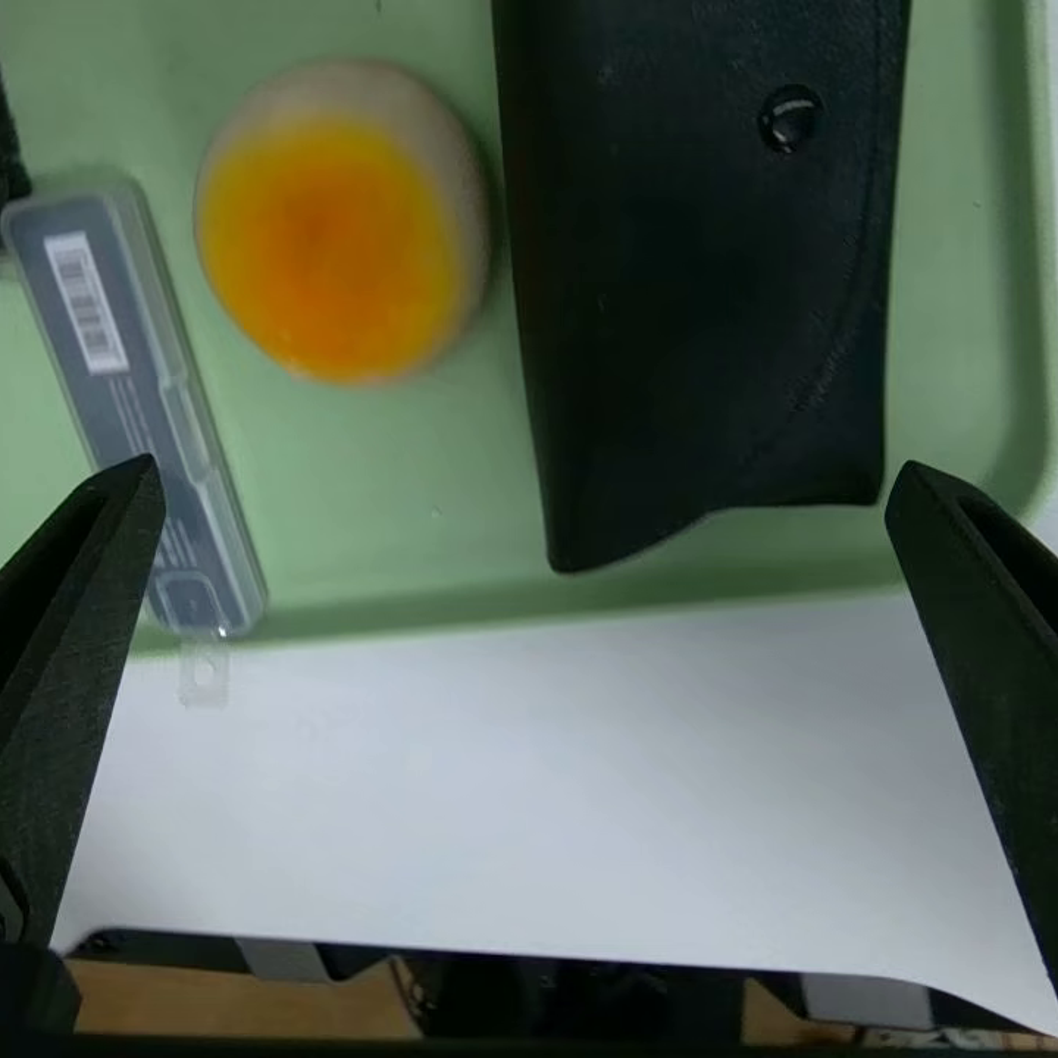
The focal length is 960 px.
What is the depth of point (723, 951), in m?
0.298
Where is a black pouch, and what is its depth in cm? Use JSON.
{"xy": [703, 112], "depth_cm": 15.6}
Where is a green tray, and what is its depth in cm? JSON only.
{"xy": [382, 472], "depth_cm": 25.2}
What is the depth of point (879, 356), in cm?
17.9
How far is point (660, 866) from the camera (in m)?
0.289
